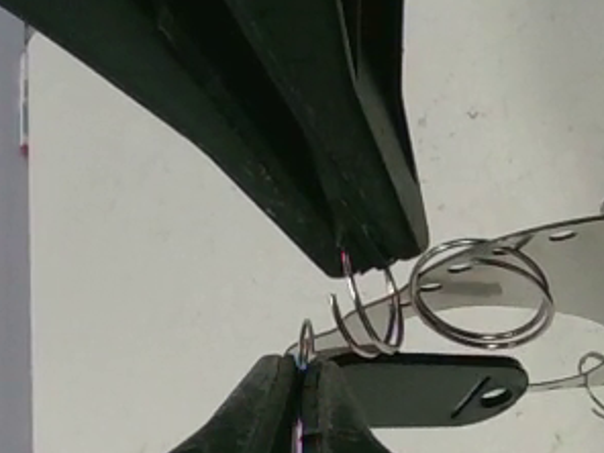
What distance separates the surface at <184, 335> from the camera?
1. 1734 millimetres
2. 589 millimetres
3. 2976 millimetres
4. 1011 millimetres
2
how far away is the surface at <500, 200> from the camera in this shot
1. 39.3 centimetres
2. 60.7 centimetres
1
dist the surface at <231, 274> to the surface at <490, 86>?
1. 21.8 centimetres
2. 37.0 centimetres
1
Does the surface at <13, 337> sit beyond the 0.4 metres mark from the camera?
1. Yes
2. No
1
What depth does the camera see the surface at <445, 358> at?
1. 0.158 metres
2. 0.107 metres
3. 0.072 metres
1
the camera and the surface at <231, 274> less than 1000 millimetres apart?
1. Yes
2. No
1
